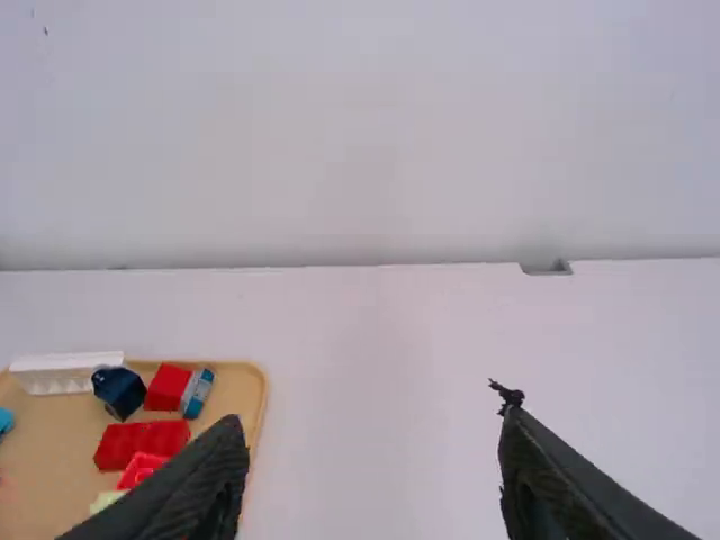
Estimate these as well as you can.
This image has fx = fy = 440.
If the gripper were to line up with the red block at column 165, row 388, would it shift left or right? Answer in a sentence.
For the red block at column 165, row 388, it's left.

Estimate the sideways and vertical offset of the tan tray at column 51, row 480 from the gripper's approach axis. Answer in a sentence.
To line the gripper up with the tan tray at column 51, row 480 in its own frame, it should move 251 millimetres to the left and 224 millimetres down.

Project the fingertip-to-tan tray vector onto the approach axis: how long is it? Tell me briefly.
The tan tray: 165 millimetres.

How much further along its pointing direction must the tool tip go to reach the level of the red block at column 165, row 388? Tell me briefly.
Roughly 231 millimetres.

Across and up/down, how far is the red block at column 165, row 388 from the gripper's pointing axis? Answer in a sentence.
The gripper should go 180 millimetres to the left and 187 millimetres down.

